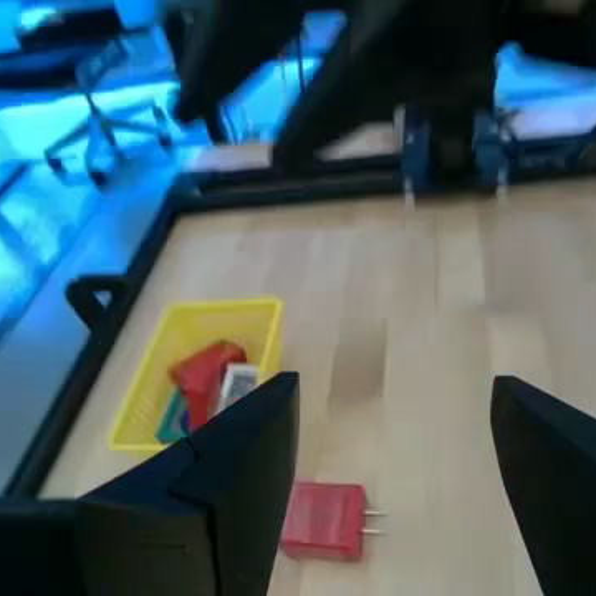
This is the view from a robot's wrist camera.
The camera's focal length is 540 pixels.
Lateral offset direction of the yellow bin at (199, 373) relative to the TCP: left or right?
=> Left, that's it.
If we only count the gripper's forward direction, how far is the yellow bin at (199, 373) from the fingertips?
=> 32.1 cm in the pointing direction.
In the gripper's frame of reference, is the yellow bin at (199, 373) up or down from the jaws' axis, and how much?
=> You'd move 16.1 cm down.
